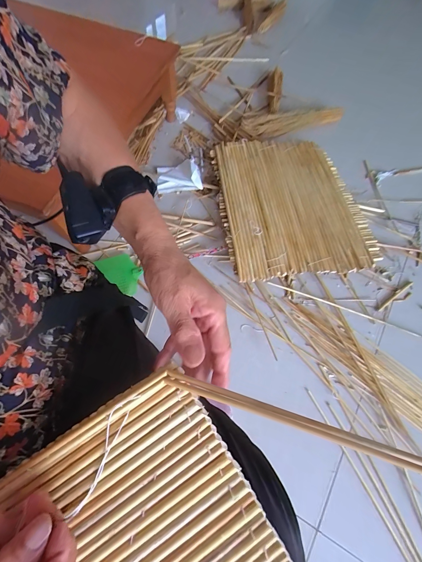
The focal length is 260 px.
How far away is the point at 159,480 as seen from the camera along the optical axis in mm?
202

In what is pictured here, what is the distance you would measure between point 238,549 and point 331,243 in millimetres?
714

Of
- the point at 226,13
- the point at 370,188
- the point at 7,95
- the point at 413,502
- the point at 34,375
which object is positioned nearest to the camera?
the point at 7,95

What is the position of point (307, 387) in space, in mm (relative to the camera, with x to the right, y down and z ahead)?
(239, 263, 643)

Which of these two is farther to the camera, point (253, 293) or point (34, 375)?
point (253, 293)

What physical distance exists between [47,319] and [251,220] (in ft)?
1.983

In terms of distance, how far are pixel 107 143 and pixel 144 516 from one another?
0.342 m

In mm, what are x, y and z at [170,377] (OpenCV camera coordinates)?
(-34, 82, 220)

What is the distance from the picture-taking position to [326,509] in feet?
1.799

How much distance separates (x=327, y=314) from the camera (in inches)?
28.01

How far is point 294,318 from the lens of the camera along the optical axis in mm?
705

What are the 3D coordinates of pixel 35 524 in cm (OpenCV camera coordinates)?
(-11.3, 15.7, 16.8)

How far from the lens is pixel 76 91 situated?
0.273m

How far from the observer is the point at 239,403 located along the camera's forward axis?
19.9 cm

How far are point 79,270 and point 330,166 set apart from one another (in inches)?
33.99

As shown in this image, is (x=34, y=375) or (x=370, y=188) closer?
(x=34, y=375)

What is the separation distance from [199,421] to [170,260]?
14.3 centimetres

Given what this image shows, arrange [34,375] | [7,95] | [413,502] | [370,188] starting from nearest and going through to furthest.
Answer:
[7,95]
[34,375]
[413,502]
[370,188]

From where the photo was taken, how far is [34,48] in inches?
8.82

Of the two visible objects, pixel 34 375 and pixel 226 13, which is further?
pixel 226 13

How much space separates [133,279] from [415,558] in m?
0.863

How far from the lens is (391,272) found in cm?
77.1

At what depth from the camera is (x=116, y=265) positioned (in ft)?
2.359
